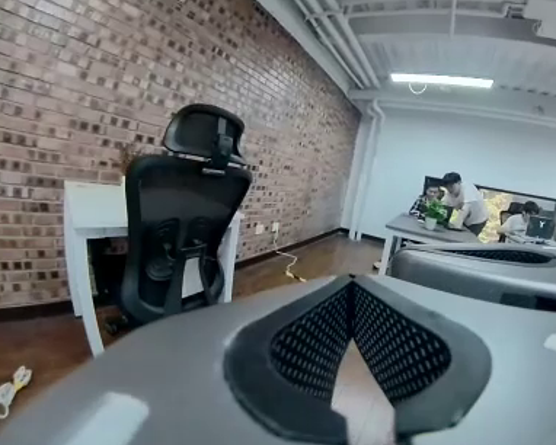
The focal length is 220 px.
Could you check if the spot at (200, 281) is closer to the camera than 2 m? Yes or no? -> yes
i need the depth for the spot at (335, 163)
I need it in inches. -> 124.8 in
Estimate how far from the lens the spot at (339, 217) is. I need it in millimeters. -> 3828 mm
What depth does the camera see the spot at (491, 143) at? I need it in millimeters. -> 2100 mm
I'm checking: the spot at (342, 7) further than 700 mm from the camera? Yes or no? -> yes
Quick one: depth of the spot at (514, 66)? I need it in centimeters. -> 113.7 cm
